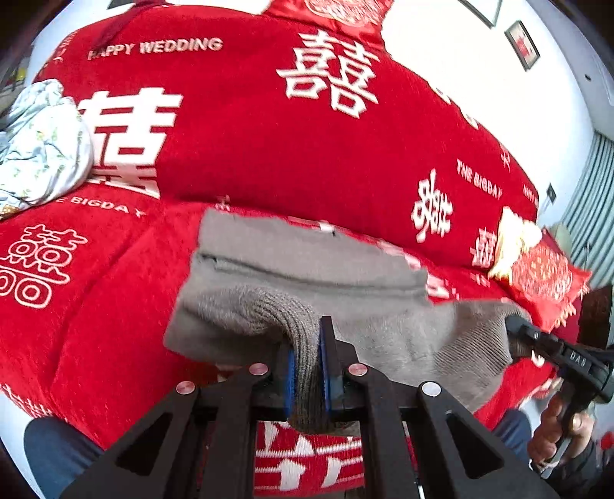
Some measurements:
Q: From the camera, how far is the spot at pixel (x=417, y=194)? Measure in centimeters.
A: 60.1
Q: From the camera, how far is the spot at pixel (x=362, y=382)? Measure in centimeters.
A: 7.2
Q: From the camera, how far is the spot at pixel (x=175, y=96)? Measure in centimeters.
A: 39.9
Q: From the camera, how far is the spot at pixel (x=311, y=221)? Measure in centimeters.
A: 59.4
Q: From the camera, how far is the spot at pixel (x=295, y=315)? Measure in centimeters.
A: 10.7
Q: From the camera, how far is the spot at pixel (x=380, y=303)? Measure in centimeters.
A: 36.6
